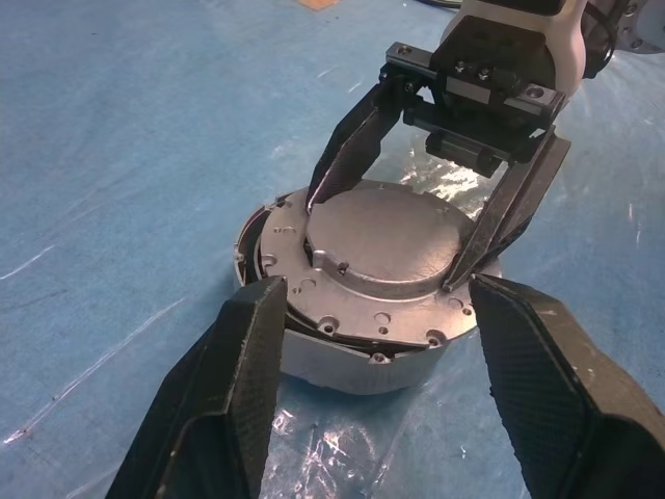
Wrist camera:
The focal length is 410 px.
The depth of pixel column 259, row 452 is 0.08 m.
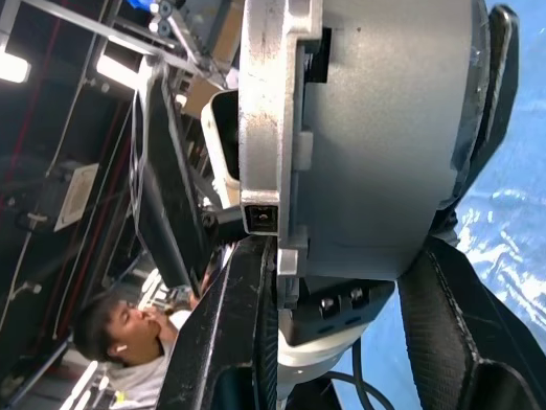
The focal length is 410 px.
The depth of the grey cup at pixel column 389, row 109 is 0.07 m.
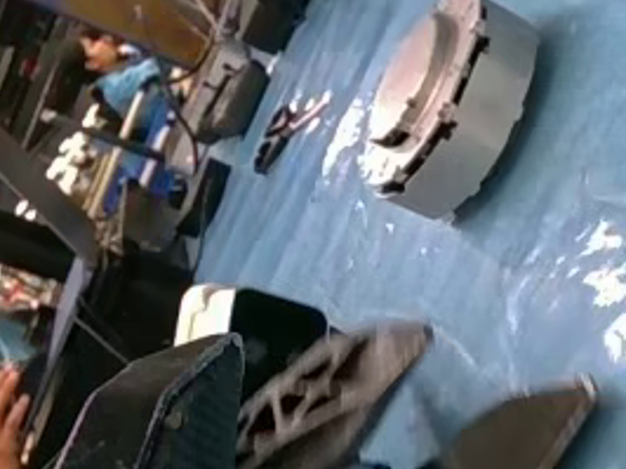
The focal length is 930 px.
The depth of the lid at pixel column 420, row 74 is 0.36 m.
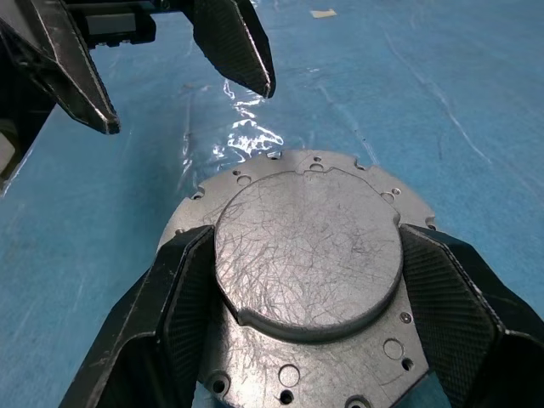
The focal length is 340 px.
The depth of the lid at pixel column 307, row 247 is 0.09 m.
